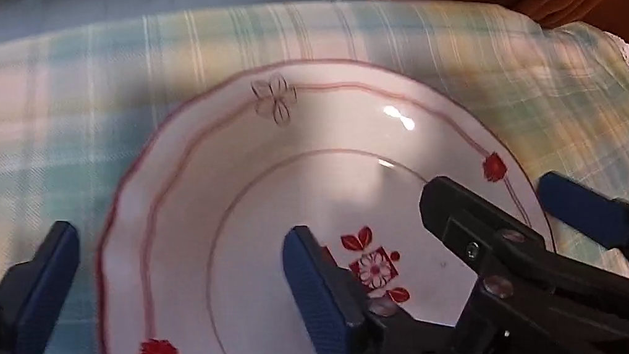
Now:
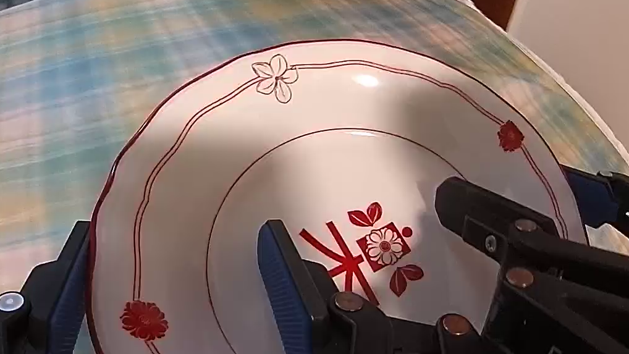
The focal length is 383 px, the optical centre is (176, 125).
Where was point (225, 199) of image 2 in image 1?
moved
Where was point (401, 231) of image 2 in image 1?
moved
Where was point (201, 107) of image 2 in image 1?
moved
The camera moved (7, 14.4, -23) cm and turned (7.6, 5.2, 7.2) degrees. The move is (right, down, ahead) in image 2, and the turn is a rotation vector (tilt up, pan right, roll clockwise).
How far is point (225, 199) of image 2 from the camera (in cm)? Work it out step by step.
Match in image 1: it moved, so can't triangulate
Depth ≈ 12.5 cm
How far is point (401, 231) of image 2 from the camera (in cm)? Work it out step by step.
Match in image 1: it moved, so can't triangulate
Depth ≈ 11.5 cm
